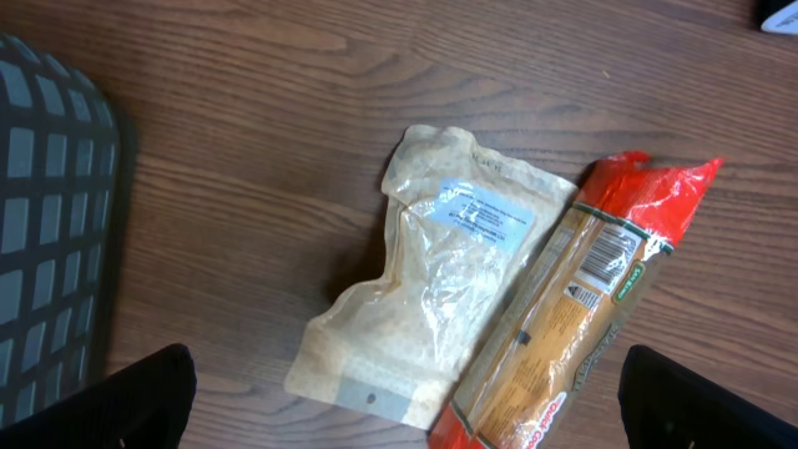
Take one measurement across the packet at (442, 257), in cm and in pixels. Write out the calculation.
Physical size: about 22.5 cm
Edge pixels: (364, 411), (496, 151)
Size in pixels = sqrt((496 - 364)^2 + (411 - 151)^2) = 292 px
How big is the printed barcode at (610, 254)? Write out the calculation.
Physical size: about 4.2 cm
Edge pixels: (592, 285), (625, 230)
Size in pixels = sqrt((625 - 592)^2 + (285 - 230)^2) = 64 px
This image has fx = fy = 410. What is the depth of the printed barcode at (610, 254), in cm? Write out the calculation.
Depth = focal length * physical size / size in pixels = 410 * 4.2 / 64 = 26.9 cm
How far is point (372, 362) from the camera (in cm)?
29.4
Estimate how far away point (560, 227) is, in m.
0.30
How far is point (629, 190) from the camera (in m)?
0.27
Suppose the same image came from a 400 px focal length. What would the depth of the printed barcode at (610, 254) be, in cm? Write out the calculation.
Depth = focal length * physical size / size in pixels = 400 * 4.2 / 64 = 26.2 cm
